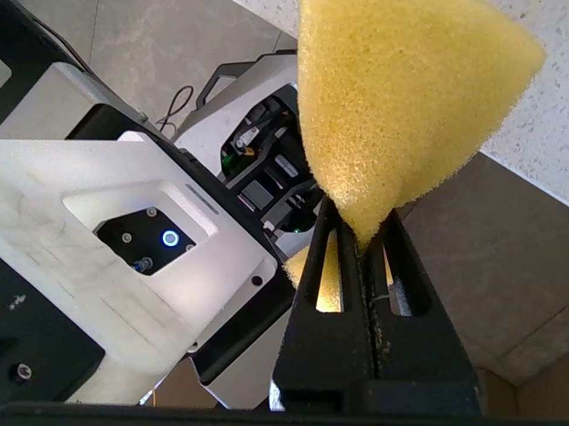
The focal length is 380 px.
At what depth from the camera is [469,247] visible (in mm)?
1213

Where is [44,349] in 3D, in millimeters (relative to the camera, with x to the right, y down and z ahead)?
(-88, 50, 147)

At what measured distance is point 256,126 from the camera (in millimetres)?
1099

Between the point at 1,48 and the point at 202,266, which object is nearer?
the point at 202,266

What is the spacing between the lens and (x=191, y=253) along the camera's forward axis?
0.274 metres

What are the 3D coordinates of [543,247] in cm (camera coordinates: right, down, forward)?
(82.0, 10.9, 113.0)

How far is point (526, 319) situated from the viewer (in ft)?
4.074

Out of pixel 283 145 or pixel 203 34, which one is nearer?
pixel 283 145

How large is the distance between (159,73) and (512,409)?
71.19 inches

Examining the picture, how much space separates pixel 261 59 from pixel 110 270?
36.70 inches

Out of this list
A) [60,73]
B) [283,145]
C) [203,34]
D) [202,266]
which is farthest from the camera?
[203,34]

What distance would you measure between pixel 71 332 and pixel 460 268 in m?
1.301

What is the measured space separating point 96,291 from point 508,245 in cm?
127.9

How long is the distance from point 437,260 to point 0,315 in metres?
1.293

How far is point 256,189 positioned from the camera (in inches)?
43.04

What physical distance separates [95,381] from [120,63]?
1.608 metres

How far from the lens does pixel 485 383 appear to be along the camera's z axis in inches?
52.30

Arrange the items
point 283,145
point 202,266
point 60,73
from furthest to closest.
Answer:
point 283,145 → point 60,73 → point 202,266

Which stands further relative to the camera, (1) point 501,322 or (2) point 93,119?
(1) point 501,322

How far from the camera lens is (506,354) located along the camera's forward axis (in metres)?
1.320

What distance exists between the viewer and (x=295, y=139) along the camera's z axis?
1.073 metres

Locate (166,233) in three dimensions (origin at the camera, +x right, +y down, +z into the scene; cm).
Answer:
(-12.5, 2.2, 41.5)

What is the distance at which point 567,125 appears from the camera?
22.0 centimetres
